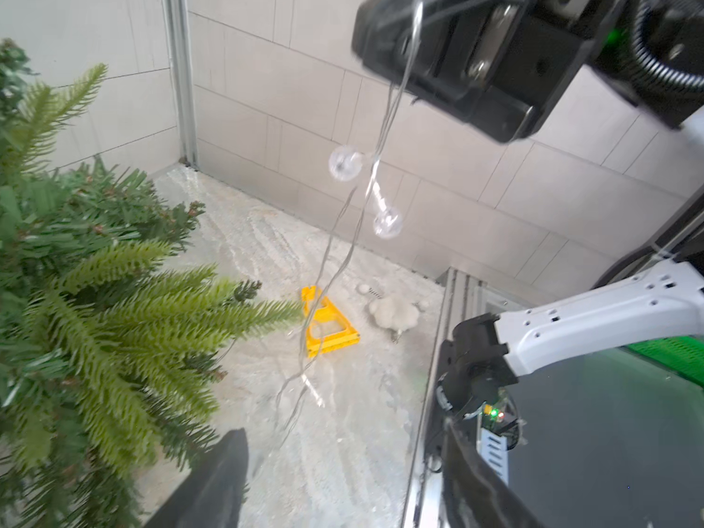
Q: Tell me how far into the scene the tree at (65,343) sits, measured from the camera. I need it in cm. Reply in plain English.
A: The camera's distance to the tree at (65,343) comes out to 16.3 cm.
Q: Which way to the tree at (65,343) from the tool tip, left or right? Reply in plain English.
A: Aligning the TCP with the tree at (65,343) requires a shift to the left.
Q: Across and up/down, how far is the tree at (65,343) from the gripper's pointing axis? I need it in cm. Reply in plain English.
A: The alignment correction needed for the tree at (65,343) in the tool frame is 14.5 cm to the left and 2.2 cm down.
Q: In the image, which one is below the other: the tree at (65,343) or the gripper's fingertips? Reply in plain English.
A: In the image, the gripper's fingertips are below the tree at (65,343).
